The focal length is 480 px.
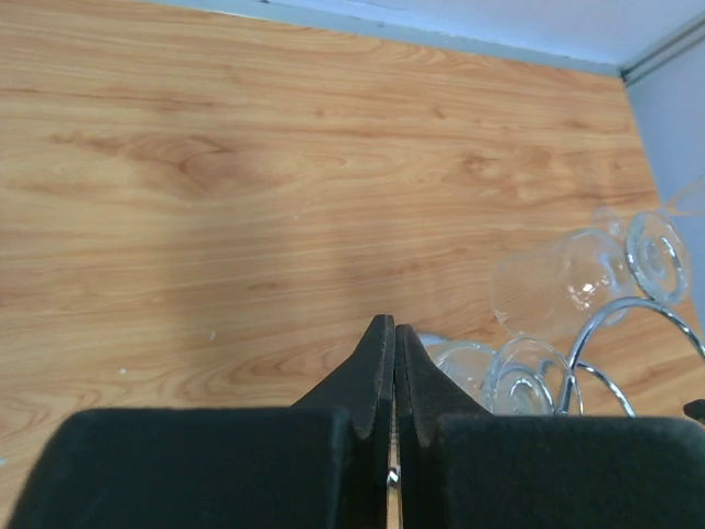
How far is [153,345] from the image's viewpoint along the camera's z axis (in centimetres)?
35.9

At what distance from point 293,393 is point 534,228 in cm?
34.9

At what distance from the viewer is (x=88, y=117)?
381mm

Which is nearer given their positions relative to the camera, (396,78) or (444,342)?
(444,342)

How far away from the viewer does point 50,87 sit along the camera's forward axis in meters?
0.375

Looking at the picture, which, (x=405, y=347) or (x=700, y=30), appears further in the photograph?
(x=700, y=30)

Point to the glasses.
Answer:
(564, 274)

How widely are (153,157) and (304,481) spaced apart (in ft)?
1.333

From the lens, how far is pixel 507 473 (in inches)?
1.18

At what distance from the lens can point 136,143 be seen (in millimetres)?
390

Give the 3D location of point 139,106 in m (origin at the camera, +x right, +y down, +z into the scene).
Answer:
(-0.171, -0.127, 0.399)

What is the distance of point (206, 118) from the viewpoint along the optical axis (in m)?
0.420

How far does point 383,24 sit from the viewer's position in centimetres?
54.5

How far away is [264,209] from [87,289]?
0.482ft

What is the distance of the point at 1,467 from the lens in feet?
1.010

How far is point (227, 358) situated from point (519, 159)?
41.7cm

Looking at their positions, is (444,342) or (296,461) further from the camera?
(444,342)

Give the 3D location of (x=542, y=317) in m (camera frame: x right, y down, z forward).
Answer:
(0.219, 0.061, 0.528)
